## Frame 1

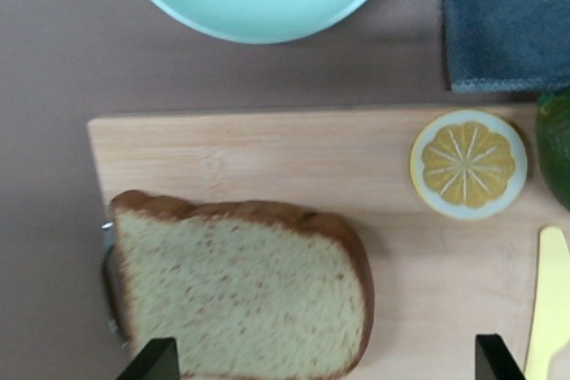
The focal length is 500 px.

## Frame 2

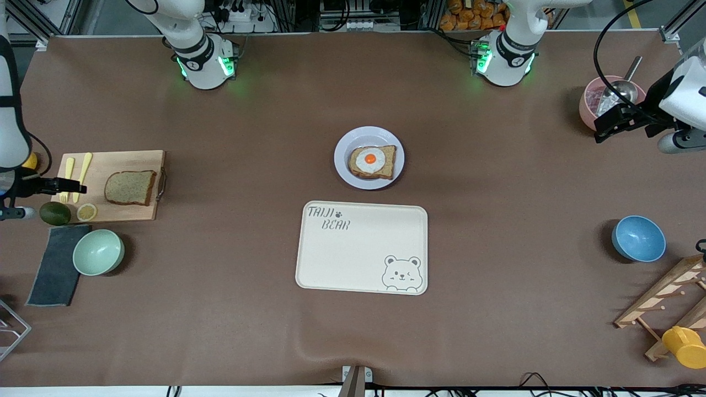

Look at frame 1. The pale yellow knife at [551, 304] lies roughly 16.1 cm from the fingertips.
